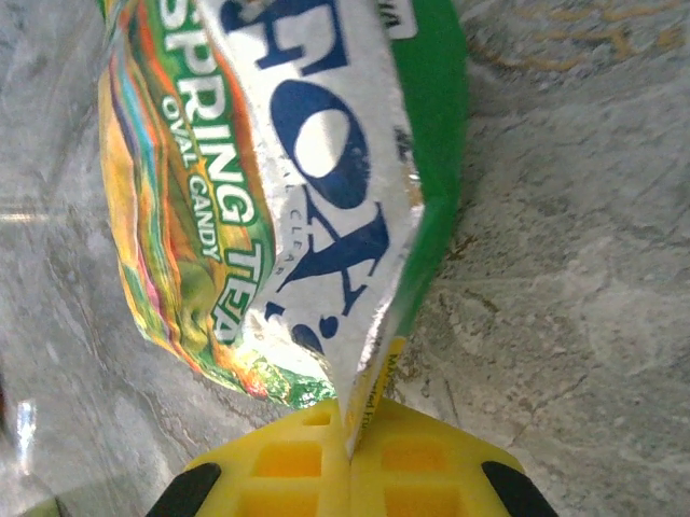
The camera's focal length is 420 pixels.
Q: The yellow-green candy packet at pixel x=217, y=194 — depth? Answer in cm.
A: 8.1 cm from the camera.
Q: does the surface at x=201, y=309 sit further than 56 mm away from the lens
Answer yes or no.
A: yes
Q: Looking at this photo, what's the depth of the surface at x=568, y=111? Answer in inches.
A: I'd say 3.1 in.
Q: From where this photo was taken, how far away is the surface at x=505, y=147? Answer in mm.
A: 86 mm or so.
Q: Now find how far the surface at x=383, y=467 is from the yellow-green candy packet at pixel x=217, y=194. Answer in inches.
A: That's roughly 2.2 in.
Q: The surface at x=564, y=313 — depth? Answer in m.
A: The camera is 0.081 m from the surface at x=564, y=313.
